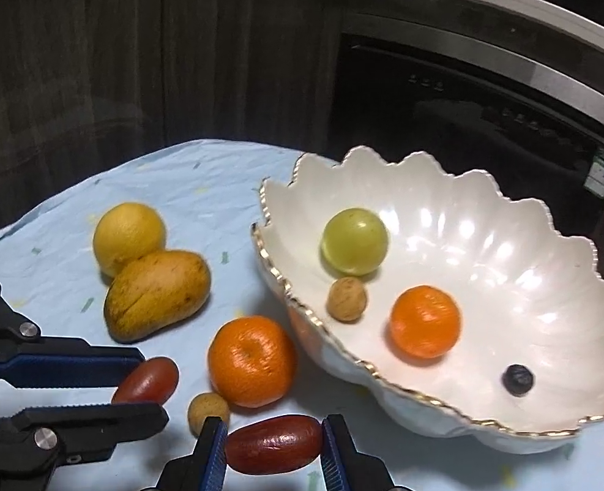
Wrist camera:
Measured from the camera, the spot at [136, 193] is 36.0 centimeters away.
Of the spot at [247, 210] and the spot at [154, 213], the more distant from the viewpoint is the spot at [247, 210].
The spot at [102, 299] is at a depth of 23.7 centimeters.
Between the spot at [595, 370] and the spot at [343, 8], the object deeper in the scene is the spot at [343, 8].
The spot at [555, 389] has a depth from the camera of 19.1 centimeters.
